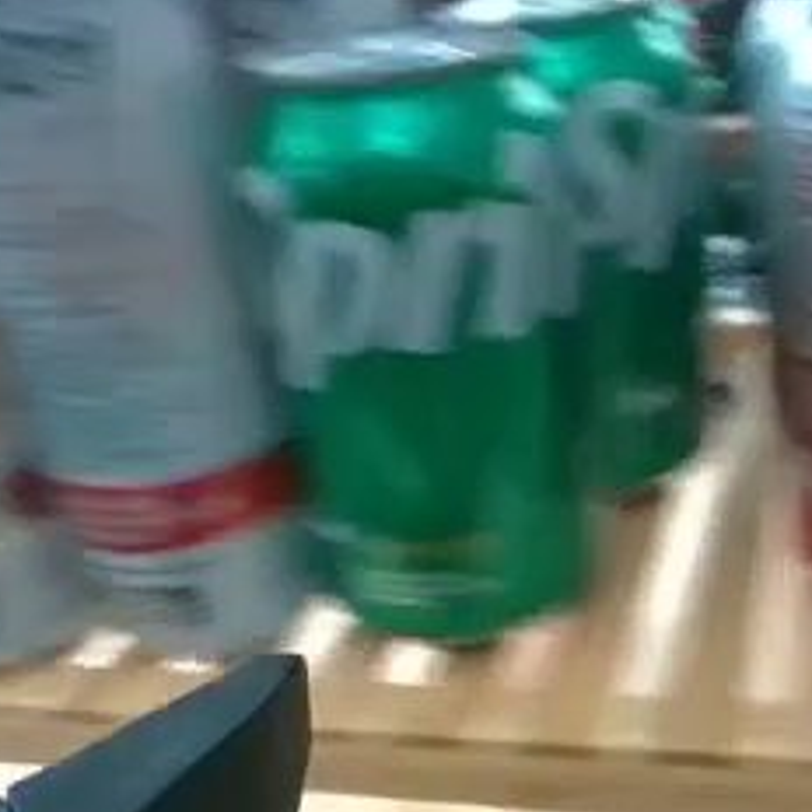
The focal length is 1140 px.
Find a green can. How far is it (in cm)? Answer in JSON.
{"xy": [400, 183], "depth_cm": 20.1}
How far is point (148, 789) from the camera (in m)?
0.076
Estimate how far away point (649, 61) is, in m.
0.260
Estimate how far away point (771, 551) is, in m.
0.279
